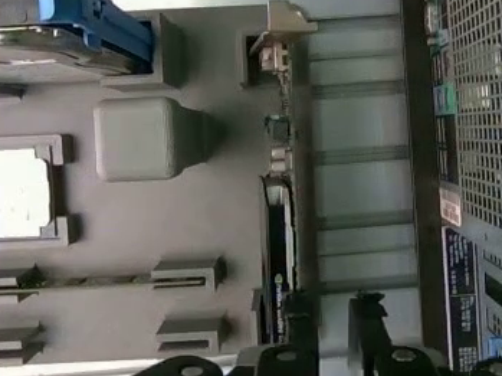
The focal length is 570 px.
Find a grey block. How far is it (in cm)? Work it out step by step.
Location: (151, 139)
Endpoints: (151, 98), (155, 179)
Apparent span = √((155 - 151)² + (179 - 98)²) = 81 px
True span ≈ 2.8 cm
Depth = focal length · true span / apparent span = 570 · 2.8 / 81 = 19.7 cm
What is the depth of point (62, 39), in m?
0.202
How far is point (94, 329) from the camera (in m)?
0.335
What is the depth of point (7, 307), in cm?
33.4
